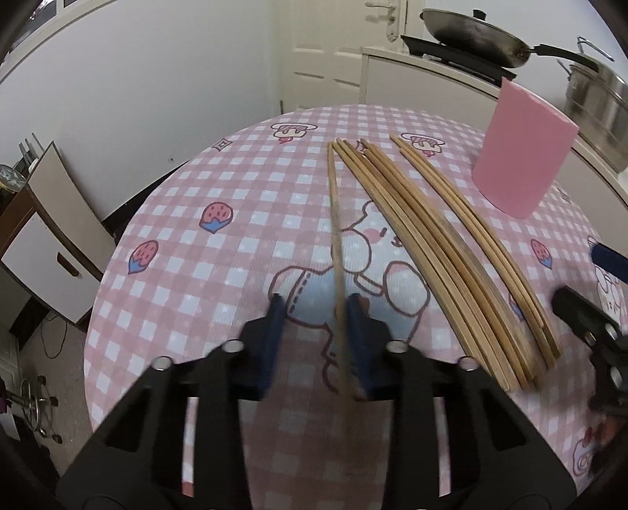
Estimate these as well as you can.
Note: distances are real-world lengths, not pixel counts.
How much is the distance from the spot at (350, 308) to the spot at (174, 161)?

Best guess: 151.3 cm.

Let me know whether the spot at (492, 307) is farther from the camera than 7 cm.

yes

Taking depth into account, what's the distance between the spot at (181, 377) and the spot at (264, 295)?

approx 7.1 cm

Going by depth from the camera, is the spot at (350, 308) the nearer one relative to the spot at (174, 161)?

yes

What distance separates the spot at (358, 199) from the camera?

It's roughly 17.9 cm from the lens.

am i right that the spot at (281, 73) is further from camera than the spot at (264, 295)

yes

How far is the spot at (358, 199) to the spot at (492, 307)?

Around 12.2 cm.

